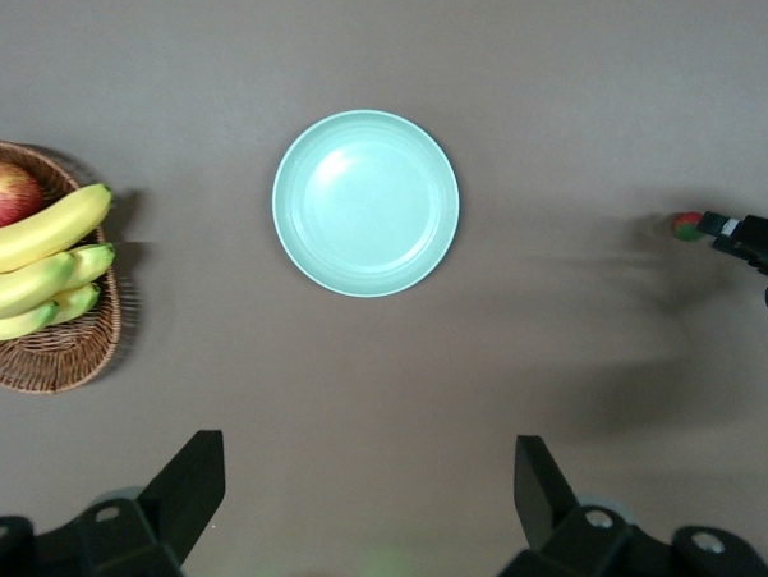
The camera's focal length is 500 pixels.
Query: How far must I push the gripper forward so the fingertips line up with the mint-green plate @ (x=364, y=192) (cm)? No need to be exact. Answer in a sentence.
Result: The fingertips would come level with the mint-green plate @ (x=364, y=192) after a forward move of 39cm.
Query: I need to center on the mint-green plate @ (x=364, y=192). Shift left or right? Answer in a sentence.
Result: To reach the mint-green plate @ (x=364, y=192), the hand has to go left.
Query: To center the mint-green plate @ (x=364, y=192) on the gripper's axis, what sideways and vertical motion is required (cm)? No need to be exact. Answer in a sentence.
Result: To center the mint-green plate @ (x=364, y=192) on the tool axis, the gripper moves 3cm left and 12cm up.
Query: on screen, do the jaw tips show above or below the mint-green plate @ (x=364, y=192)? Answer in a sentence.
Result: In the shot, the jaw tips are below the mint-green plate @ (x=364, y=192).
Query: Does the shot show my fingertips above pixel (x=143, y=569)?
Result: Yes.
